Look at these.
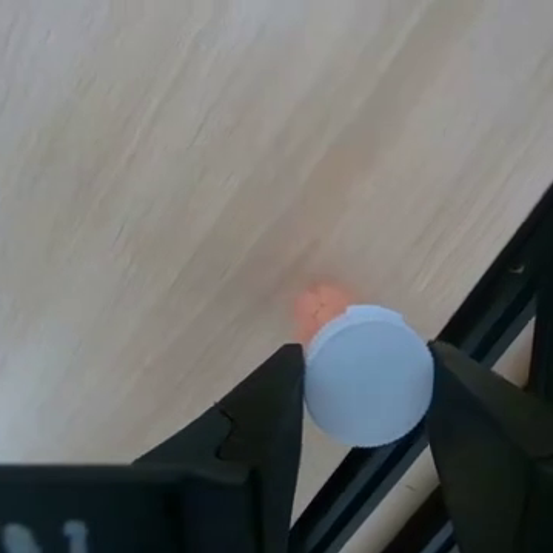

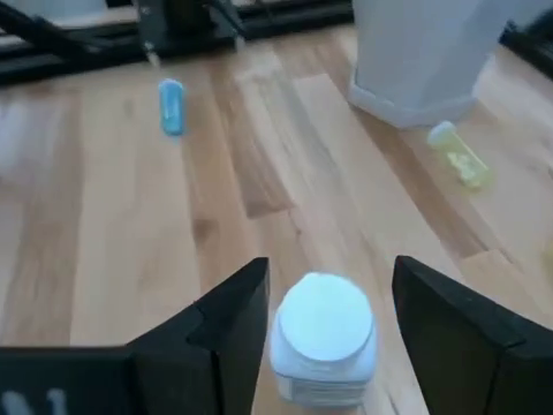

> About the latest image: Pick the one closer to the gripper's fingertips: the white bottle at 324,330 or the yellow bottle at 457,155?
white bottle
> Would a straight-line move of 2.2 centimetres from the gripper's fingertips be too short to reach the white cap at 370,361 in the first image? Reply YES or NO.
NO
